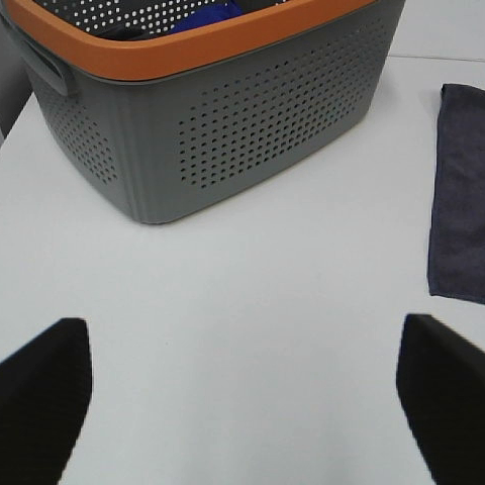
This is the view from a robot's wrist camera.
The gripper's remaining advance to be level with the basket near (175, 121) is 28.3 centimeters.
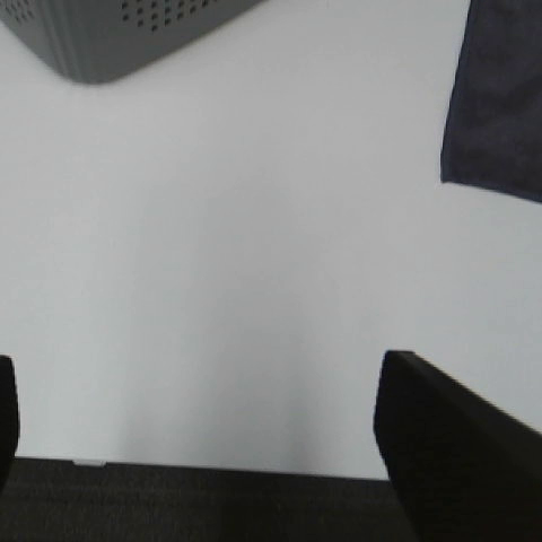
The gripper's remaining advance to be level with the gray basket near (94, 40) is 28.0 centimeters.
